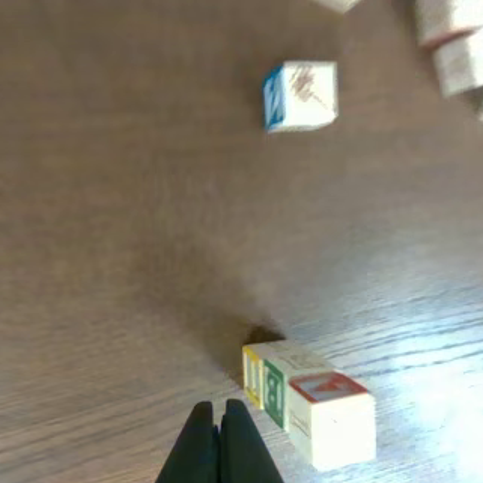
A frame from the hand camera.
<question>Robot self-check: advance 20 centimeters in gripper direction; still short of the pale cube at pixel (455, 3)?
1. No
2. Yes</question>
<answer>2</answer>
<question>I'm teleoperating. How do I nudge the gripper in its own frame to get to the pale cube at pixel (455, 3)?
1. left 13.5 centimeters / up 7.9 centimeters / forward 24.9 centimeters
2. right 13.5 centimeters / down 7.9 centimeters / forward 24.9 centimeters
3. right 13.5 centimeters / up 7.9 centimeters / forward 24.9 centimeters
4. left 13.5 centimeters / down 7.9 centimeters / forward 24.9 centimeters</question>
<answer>3</answer>
